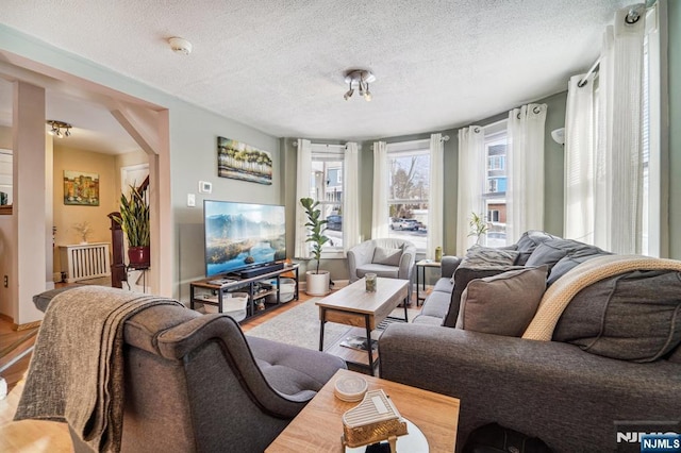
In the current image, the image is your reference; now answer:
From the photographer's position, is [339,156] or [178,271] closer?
[178,271]

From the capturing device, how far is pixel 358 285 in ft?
8.77

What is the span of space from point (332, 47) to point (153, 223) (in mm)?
2546

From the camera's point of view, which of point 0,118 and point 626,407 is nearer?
point 626,407

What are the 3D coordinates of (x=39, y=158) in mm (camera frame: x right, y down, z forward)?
(-3050, -686, 2854)

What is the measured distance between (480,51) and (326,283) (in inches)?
129

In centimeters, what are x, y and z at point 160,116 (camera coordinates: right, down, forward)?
(-188, -115, 293)

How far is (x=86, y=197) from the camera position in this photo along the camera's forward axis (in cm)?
507

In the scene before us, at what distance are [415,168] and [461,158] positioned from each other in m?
0.76

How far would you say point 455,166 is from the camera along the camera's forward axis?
4129mm

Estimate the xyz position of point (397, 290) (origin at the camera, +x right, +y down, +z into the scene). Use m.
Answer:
(0.50, 0.56, 2.47)

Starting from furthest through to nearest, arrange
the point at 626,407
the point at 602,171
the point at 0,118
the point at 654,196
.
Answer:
the point at 0,118
the point at 602,171
the point at 654,196
the point at 626,407

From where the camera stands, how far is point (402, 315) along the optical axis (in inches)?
125

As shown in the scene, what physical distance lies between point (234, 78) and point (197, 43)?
21.2 inches

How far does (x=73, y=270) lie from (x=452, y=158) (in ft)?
21.3

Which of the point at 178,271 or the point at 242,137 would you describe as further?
the point at 242,137

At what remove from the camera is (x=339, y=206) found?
4.79 metres

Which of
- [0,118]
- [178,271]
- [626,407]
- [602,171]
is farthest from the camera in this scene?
[0,118]

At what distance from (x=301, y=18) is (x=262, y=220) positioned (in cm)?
234

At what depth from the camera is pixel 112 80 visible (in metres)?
2.38

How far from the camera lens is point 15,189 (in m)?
2.71

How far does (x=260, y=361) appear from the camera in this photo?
1.37m

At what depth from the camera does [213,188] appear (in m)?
3.38
